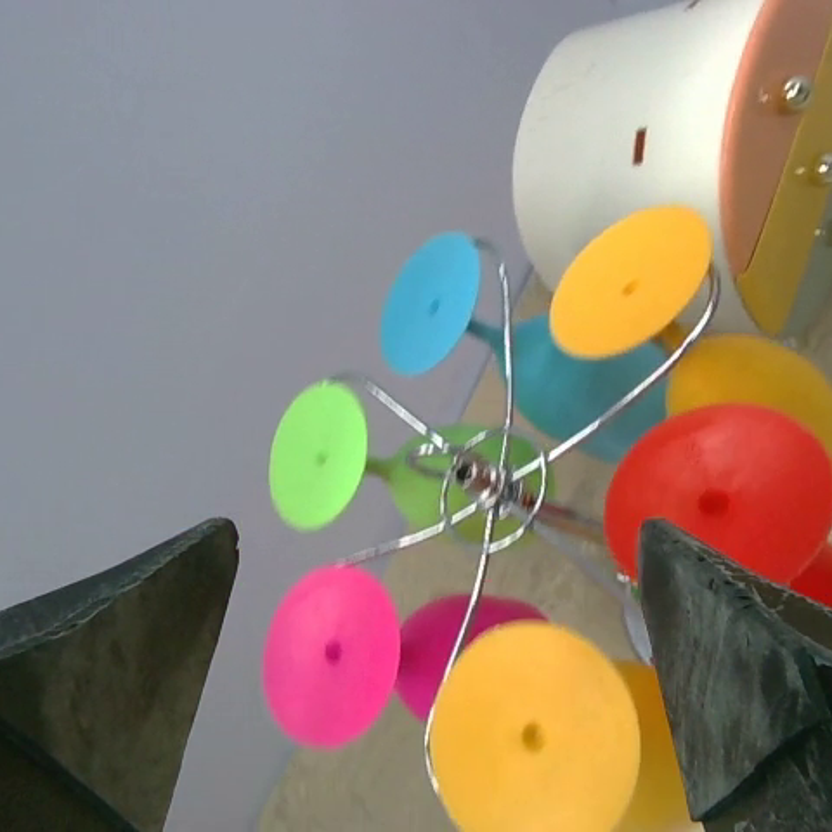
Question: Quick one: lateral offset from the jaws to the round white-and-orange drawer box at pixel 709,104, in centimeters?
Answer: right: 15.0 cm

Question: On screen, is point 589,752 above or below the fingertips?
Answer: below

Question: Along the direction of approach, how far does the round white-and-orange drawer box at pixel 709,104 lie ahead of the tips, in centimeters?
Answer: 32.3 cm

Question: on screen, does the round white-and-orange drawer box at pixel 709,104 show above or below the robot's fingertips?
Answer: above

